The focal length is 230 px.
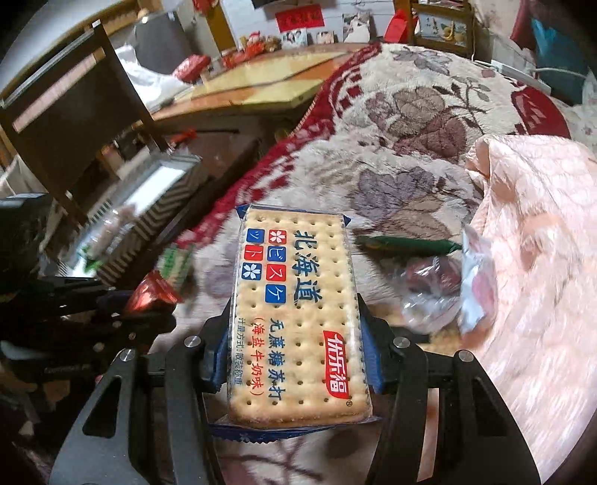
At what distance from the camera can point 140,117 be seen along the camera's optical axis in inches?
17.61

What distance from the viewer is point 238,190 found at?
1.022ft

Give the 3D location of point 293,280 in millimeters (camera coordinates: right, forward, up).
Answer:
(-1, 103, -16)

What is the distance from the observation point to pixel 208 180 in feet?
1.071

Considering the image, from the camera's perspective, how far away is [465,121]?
0.231 metres

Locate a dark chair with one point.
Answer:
(75,112)

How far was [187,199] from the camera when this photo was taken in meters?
0.309

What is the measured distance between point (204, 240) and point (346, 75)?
38.9 cm

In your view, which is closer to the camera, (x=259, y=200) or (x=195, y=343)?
(x=195, y=343)

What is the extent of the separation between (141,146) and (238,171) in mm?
2555

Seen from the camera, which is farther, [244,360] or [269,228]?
[269,228]

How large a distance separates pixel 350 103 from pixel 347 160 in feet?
0.483

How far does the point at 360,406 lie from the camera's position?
0.072 m

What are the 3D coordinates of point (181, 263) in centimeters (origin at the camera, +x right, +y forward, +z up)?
(-11.5, 21.2, -1.9)

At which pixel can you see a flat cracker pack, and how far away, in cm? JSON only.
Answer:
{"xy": [295, 317], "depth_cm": 9.3}

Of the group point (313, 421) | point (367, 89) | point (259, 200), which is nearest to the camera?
point (313, 421)

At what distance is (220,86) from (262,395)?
1094 millimetres

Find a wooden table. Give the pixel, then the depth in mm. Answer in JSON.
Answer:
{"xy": [263, 84], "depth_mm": 588}

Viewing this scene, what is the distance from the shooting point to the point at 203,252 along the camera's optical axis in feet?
0.799

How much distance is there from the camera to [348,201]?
0.808 feet

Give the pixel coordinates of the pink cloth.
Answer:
[541, 261]

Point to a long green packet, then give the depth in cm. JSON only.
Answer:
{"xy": [407, 244], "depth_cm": 16.2}
